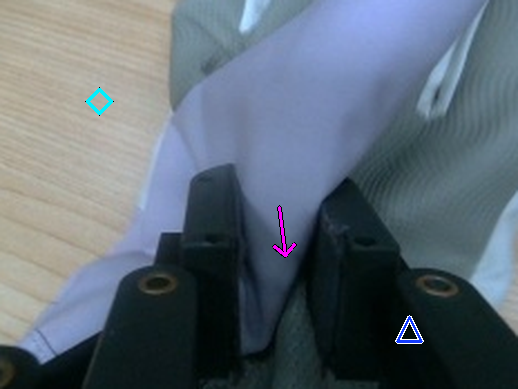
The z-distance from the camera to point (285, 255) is 3.6 inches.
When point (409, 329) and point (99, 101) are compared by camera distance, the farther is point (99, 101).
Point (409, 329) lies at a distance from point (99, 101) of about 4.9 inches.
